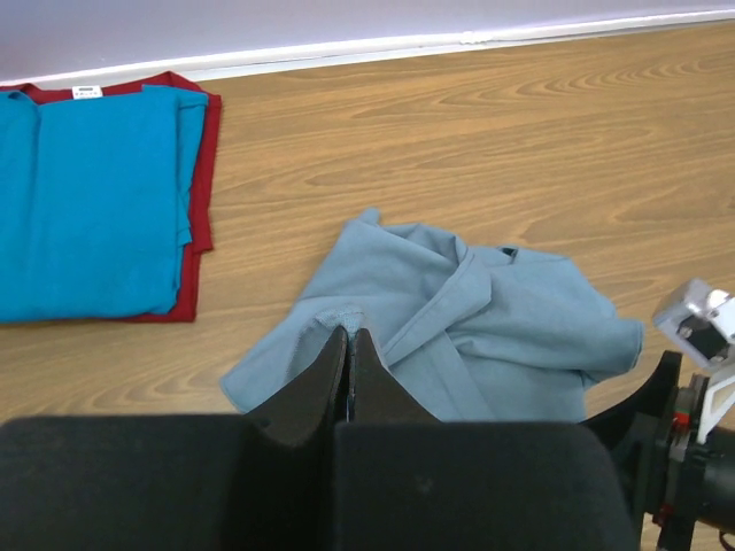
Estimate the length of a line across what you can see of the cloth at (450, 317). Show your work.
Actual size ~ 27.2 cm
Endpoints: (292, 310), (642, 326)
Size in pixels = sqrt((642 - 292)**2 + (326 - 310)**2) = 350 px
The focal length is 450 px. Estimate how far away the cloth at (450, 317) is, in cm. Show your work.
Depth = focal length * actual size / size in pixels = 450 * 27.2 / 350 = 35.0 cm
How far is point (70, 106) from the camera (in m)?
0.416
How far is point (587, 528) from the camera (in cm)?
2.8
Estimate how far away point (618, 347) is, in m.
0.332
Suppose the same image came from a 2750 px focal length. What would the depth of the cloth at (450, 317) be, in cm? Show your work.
Depth = focal length * actual size / size in pixels = 2750 * 27.2 / 350 = 213.7 cm
